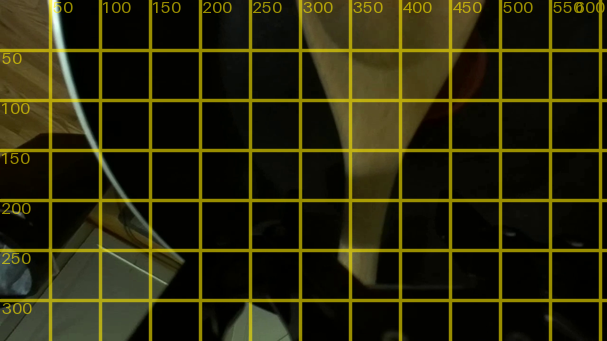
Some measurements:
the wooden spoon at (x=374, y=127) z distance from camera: 0.137 m
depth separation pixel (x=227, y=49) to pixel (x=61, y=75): 0.957 m
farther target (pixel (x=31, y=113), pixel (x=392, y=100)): pixel (x=31, y=113)
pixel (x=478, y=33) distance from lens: 0.145 m
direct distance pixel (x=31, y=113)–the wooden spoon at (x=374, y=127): 1.418 m
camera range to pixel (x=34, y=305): 1.141 m
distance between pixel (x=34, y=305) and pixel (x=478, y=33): 1.470 m
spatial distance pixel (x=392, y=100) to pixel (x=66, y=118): 1.357 m
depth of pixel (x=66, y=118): 1.183 m
